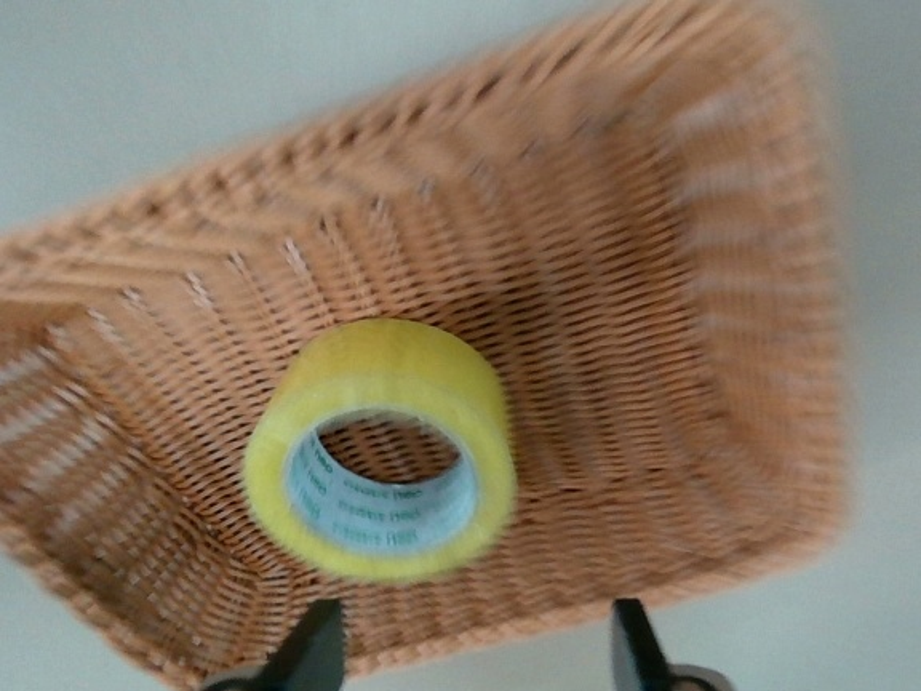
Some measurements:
Q1. Which is it in the photo: is the tape to the left or to the right of the brown basket at pixel (598,200)?
A1. left

Q2. Is the 9 in opening of the gripper too small for the tape? Yes or no?
A2. No

Q3. Say whether the tape appears up or down from the brown basket at pixel (598,200) in the image.
A3. down

